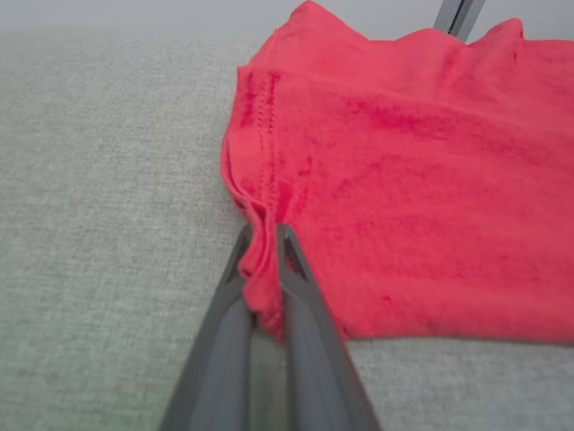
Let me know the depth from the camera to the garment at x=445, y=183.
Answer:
12.2 cm
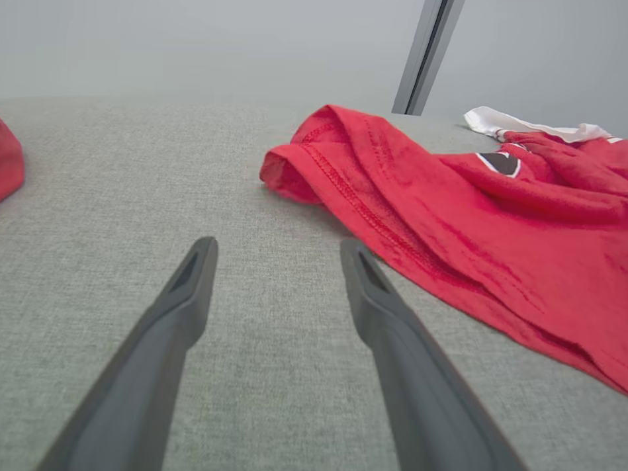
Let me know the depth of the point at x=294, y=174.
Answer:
20.2 cm
